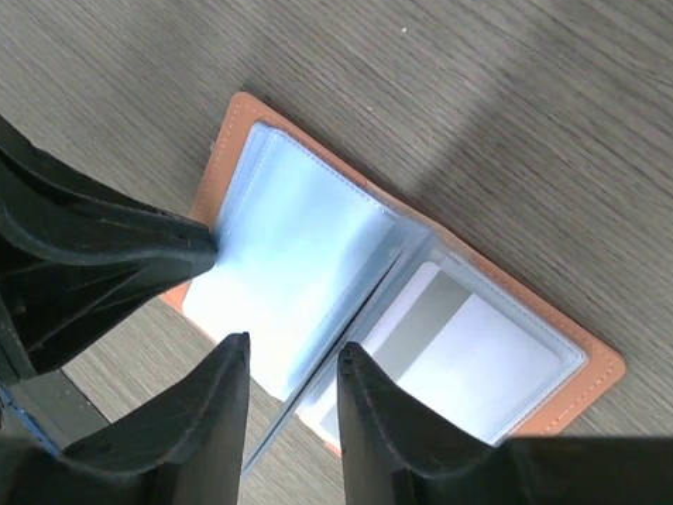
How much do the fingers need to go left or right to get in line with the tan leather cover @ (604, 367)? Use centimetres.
right: 9.7 centimetres

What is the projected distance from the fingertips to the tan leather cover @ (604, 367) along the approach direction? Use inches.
~0.3 inches

